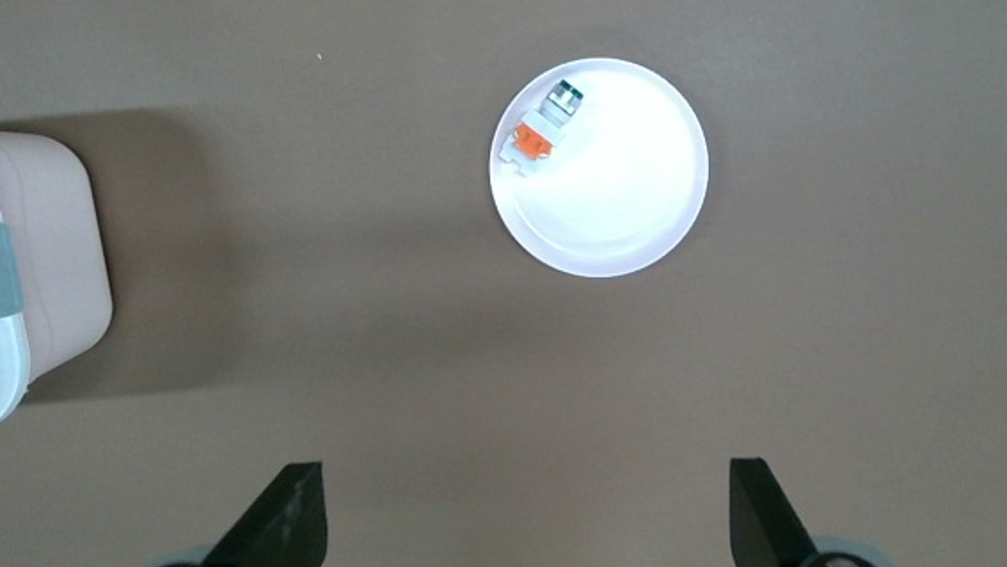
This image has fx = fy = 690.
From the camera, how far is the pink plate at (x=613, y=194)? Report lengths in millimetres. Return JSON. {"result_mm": 600}
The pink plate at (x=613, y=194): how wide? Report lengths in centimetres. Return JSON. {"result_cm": 18.6}
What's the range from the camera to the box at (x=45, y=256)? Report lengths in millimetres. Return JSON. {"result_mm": 524}
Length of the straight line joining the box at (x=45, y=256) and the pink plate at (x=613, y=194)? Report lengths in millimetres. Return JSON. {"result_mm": 451}
